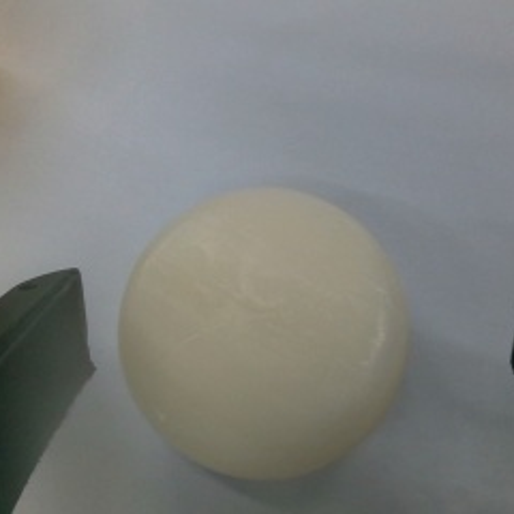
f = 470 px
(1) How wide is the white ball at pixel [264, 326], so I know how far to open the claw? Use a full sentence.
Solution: To fit around the white ball at pixel [264, 326], the fingers should spread 63 mm.
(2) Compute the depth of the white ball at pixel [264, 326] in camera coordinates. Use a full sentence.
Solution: Measured from the camera, the white ball at pixel [264, 326] is 100 mm away.
